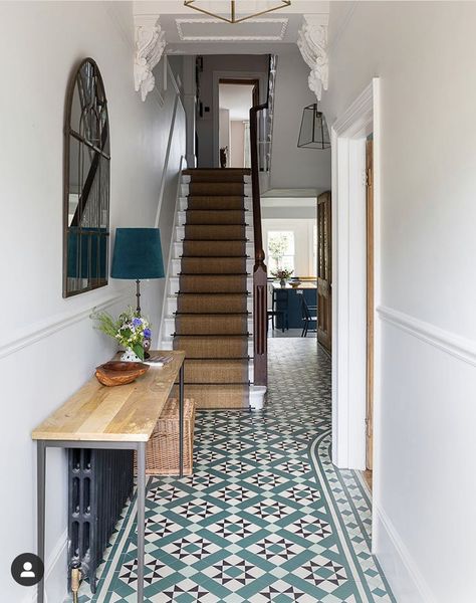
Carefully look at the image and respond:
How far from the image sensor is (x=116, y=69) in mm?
3309

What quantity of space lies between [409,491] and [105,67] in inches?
104

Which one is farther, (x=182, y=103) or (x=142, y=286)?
(x=182, y=103)

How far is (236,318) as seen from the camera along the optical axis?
222 inches

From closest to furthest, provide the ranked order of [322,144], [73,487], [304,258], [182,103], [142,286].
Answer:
[73,487] < [142,286] < [322,144] < [182,103] < [304,258]

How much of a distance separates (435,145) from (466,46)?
0.33 meters

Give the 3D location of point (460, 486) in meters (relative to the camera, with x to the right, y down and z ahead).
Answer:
(0.69, 0.58, 1.71)

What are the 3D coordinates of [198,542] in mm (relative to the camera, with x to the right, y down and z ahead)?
(-198, 1203, 2736)

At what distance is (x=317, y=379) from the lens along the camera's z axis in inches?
247

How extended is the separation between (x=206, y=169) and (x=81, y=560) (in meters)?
6.26

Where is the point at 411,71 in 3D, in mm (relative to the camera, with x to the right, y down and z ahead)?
(667, -884, 2107)

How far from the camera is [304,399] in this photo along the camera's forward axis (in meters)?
5.42

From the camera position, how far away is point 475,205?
1.57 meters

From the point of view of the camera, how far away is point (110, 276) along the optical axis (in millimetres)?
3260

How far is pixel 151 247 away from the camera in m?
3.17

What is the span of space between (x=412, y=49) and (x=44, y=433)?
1.98 metres

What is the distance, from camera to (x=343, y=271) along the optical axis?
3568 millimetres

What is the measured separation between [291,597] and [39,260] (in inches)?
67.3

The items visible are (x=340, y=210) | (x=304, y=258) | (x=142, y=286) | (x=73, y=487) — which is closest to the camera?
(x=73, y=487)

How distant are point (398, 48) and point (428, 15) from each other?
345 mm

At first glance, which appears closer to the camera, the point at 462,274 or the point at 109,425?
the point at 462,274

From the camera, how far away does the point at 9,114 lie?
1760mm

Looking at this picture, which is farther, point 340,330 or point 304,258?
point 304,258
